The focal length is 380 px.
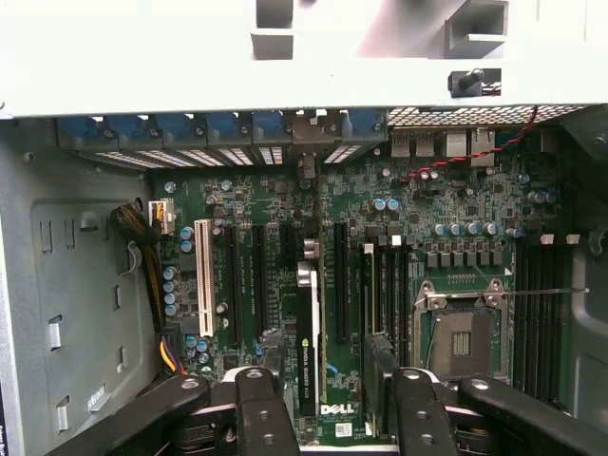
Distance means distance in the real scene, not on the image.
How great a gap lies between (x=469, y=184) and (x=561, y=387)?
7.23 inches

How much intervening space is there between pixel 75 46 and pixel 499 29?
1.025 ft

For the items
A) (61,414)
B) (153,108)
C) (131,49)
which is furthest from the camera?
(131,49)

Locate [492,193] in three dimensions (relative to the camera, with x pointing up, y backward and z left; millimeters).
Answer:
(31, -289, -148)

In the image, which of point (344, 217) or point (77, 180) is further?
point (344, 217)

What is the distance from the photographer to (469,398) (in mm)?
93

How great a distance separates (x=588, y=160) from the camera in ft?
0.911

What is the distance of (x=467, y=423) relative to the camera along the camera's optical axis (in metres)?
0.091

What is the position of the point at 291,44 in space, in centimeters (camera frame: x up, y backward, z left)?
(13.4, -26.3, 0.8)

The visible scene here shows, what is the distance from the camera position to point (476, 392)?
9.4 cm

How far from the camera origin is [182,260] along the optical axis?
27.8 cm

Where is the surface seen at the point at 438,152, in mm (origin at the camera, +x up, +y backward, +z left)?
(58, -271, -98)

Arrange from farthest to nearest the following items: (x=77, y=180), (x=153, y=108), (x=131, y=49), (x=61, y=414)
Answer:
(x=131, y=49)
(x=77, y=180)
(x=61, y=414)
(x=153, y=108)

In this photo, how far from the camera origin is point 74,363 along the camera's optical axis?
17.9 centimetres

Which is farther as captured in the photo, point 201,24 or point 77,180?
point 201,24

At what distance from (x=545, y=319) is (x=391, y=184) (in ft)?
0.549

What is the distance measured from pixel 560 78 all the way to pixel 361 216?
0.165 metres

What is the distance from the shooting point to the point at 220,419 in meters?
0.091

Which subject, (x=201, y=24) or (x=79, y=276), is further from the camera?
(x=201, y=24)

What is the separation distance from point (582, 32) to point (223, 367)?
0.393 meters

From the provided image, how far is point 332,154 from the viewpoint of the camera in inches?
8.62

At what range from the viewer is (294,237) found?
11.19 inches

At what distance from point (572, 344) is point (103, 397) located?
1.123 ft
